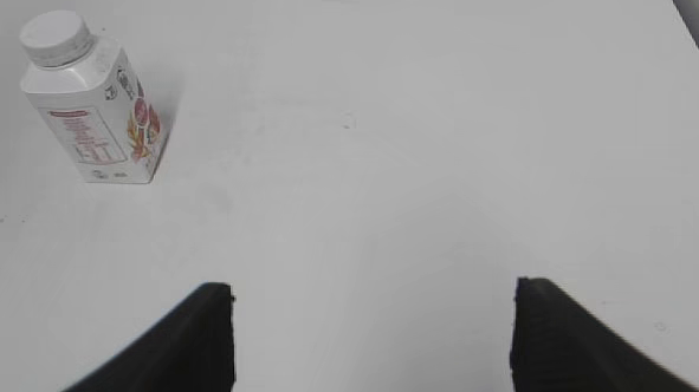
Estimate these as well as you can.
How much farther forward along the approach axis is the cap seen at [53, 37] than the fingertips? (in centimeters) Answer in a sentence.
The remaining forward travel before the fingers are even with the cap seen at [53, 37] is 27.6 centimeters.

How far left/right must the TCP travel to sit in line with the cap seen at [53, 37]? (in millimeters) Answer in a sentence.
The TCP must translate sideways to align with the cap seen at [53, 37], by 193 millimeters to the left.

